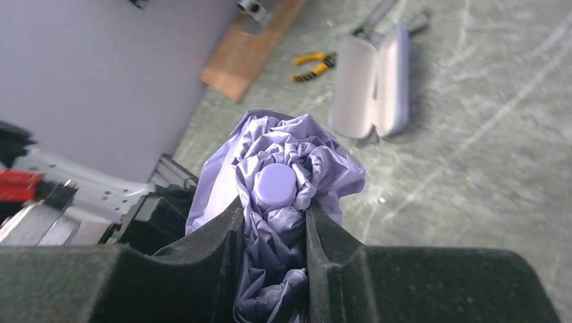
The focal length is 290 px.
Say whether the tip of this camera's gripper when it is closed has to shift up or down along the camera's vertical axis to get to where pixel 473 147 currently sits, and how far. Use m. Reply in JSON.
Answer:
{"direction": "up", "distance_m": 0.036}

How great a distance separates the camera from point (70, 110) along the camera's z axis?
0.653 meters

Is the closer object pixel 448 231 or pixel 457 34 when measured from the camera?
pixel 448 231

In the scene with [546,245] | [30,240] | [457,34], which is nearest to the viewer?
[30,240]

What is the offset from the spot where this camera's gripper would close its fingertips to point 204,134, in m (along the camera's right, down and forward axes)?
(-0.221, -0.086, 0.610)

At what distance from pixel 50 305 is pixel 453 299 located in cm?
4.2

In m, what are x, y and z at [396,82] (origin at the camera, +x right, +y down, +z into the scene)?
(0.152, -0.113, 0.424)

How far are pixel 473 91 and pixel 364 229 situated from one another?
250 millimetres

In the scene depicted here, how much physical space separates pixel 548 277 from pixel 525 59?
0.272 m

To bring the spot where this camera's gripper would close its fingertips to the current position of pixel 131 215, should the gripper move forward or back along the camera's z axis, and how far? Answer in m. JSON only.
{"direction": "forward", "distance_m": 0.053}

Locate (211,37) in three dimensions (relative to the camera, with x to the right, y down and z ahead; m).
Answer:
(-0.227, -0.350, 0.829)

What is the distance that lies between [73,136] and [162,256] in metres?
0.771

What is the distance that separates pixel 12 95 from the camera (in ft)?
1.896

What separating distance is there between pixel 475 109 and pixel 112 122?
2.527 feet

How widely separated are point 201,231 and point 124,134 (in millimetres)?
778

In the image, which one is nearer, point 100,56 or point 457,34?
point 457,34

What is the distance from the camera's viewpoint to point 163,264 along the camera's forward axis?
43 mm

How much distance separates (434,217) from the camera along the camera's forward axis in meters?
0.387

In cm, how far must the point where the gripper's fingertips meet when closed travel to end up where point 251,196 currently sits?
2.8

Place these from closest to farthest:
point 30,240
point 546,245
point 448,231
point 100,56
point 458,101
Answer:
point 30,240 → point 546,245 → point 448,231 → point 458,101 → point 100,56

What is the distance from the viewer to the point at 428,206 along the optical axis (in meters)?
0.395

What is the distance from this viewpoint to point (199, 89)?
2.809 feet

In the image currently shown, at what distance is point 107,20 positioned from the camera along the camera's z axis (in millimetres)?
645

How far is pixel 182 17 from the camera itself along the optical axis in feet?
2.481

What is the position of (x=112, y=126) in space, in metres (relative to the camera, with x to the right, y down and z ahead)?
(-0.447, -0.084, 0.725)

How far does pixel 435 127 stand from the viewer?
424 millimetres

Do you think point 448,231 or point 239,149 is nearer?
point 239,149
